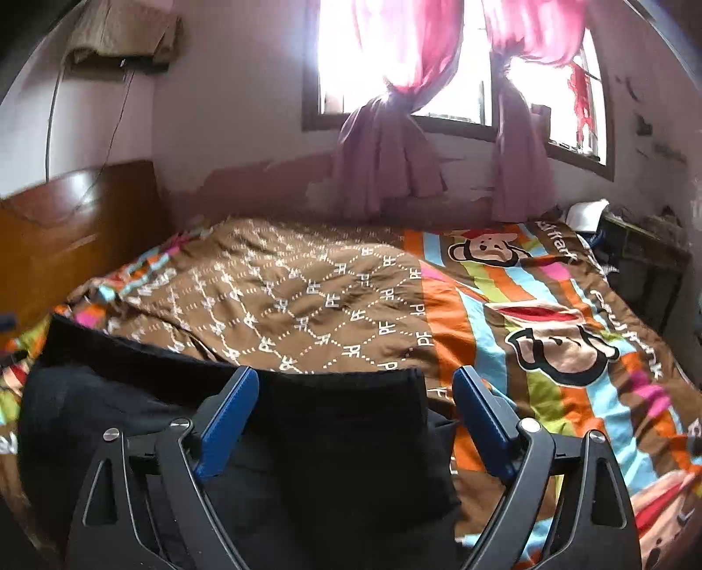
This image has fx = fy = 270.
**Is the spot at <136, 198> further away from the camera than the spot at <357, 316>?**
Yes.

**Is the spot at <494, 337> or is the spot at <353, 208> the farther one from the camera?**
That would be the spot at <353, 208>.

**Which is at a greater distance from the camera, the spot at <487, 179> or the spot at <439, 83>?**
The spot at <487, 179> is deeper.

**How far does the camera sit from the spot at <224, 116>? Report lengths in cm.**
Somewhere near 100.9 cm.

